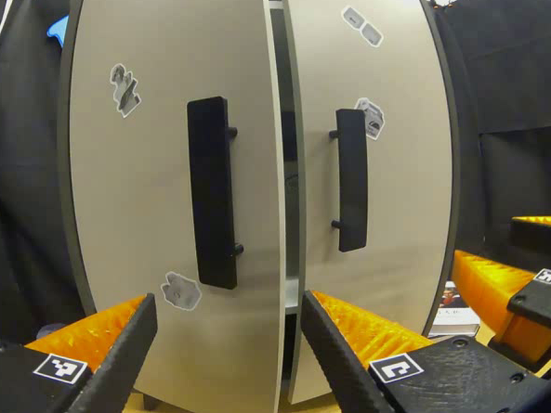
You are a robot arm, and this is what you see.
What's the distance from my viewpoint to the spot at pixel (6, 66)?
Answer:
Approx. 33.6 centimetres
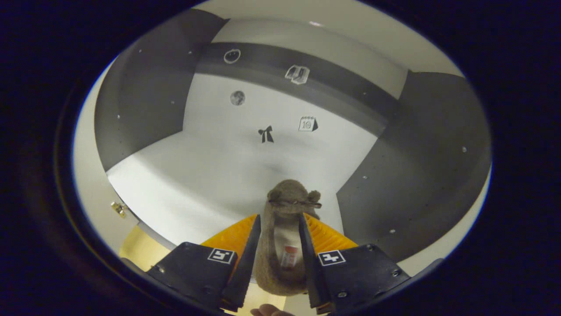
What's the distance from my viewpoint to the spot at pixel (222, 173)?
Answer:
Approx. 27.3 centimetres
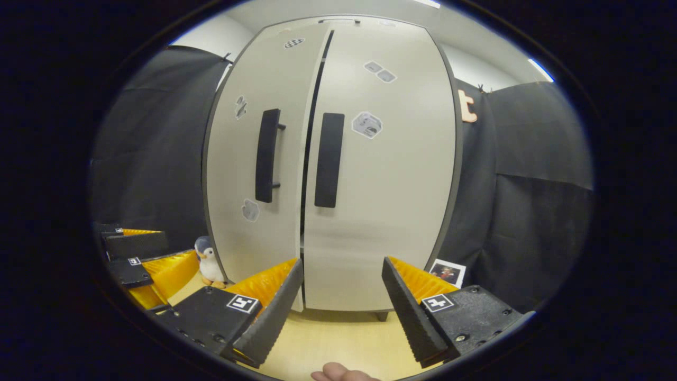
What's the distance from my viewpoint to the spot at pixel (391, 92)?
Answer:
Approx. 19.5 centimetres
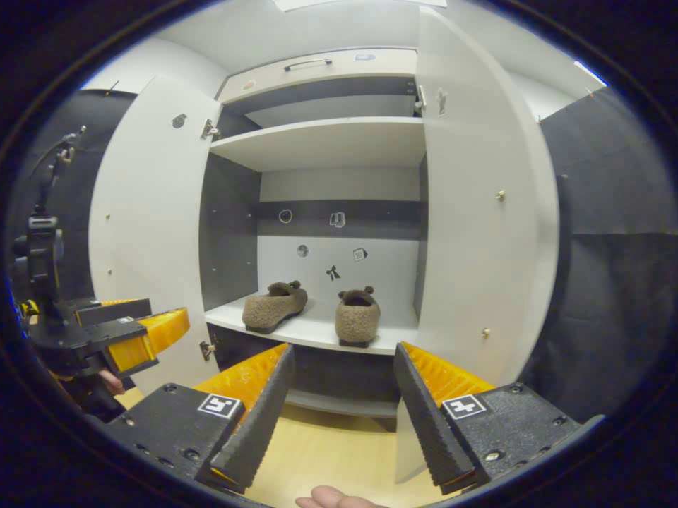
What's the distance from my viewpoint to the spot at pixel (239, 272)?
Answer:
Approx. 60.1 centimetres
